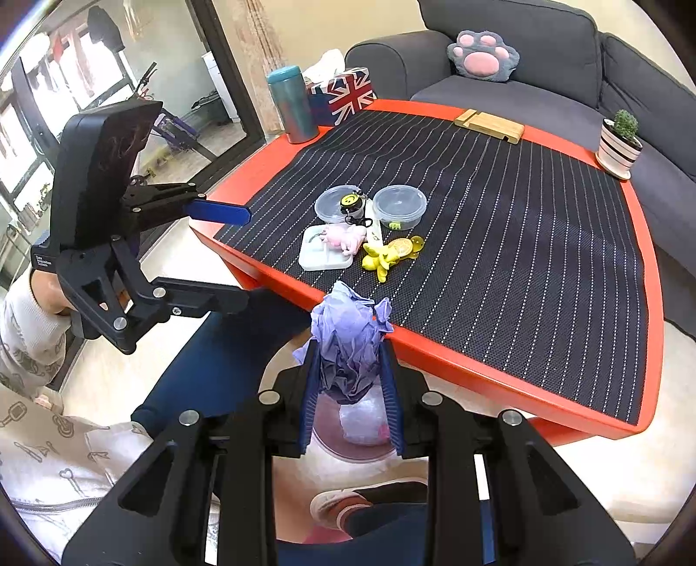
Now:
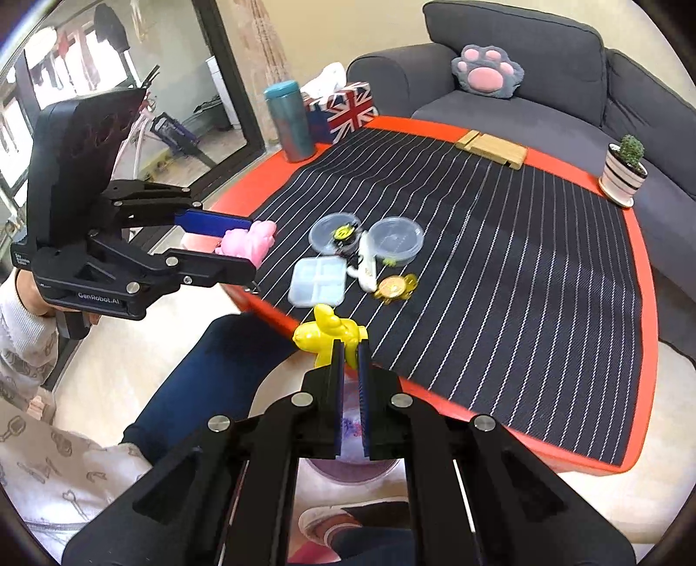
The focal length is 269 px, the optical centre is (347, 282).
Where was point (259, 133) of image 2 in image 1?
[259, 124]
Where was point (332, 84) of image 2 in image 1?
[332, 69]
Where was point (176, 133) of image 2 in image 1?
[175, 128]
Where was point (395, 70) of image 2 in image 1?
[392, 56]
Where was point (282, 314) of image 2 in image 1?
[293, 278]
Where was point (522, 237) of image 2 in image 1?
[523, 203]
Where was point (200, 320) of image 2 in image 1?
hidden
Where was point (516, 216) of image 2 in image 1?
[516, 185]
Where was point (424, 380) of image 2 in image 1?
[437, 333]
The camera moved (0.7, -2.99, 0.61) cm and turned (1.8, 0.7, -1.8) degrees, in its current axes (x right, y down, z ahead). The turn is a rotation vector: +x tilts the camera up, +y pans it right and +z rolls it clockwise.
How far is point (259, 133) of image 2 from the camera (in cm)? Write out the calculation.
Same point in image 1: (259, 124)
Lens distortion: too large to triangulate
Depth by eye ≈ 147.7 cm
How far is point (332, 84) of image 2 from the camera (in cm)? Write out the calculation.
Same point in image 1: (332, 69)
Lens distortion: too large to triangulate
Depth by eye ≈ 47.2 cm
